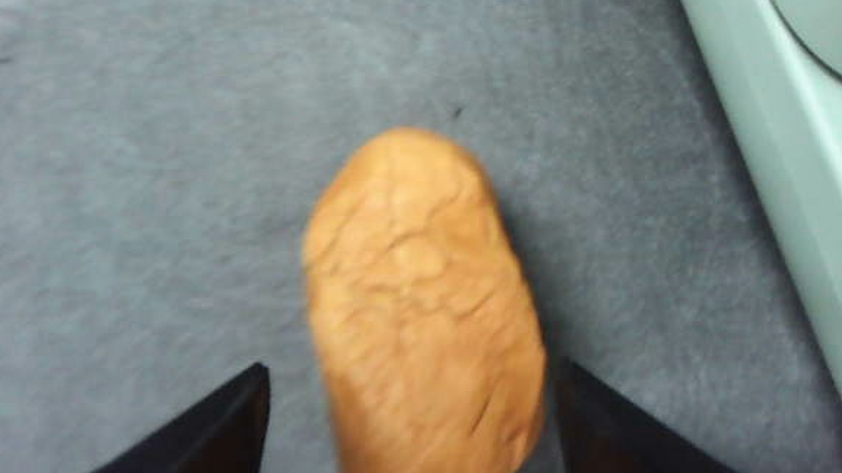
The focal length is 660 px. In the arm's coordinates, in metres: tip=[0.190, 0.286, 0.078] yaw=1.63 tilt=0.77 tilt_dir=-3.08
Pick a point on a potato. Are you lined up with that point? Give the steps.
Potato: pixel (423, 329)
Going straight down, the gripper lands at: (415, 392)
Gap right in the image ≈ 0.002 m
Gap up in the image ≈ 0.012 m
Image right, in the arm's axes = (cos(yaw), sin(yaw)) = (cos(1.63), sin(1.63)) = (-0.059, 0.998)
Image up, in the arm's axes = (-sin(yaw), cos(yaw)) = (-0.998, -0.059)
Move = gap right * image right + gap up * image up = 0.002 * (-0.059, 0.998) + 0.012 * (-0.998, -0.059) = (-0.012, 0.001) m
New position = tip + move = (0.190, 0.286) + (-0.012, 0.001) = (0.178, 0.287) m
Length of the move = sqrt((-0.012)^2 + 0.001^2) = 0.012 m
Lined up (within 0.02 m)? 0.012 < 0.02, so yes
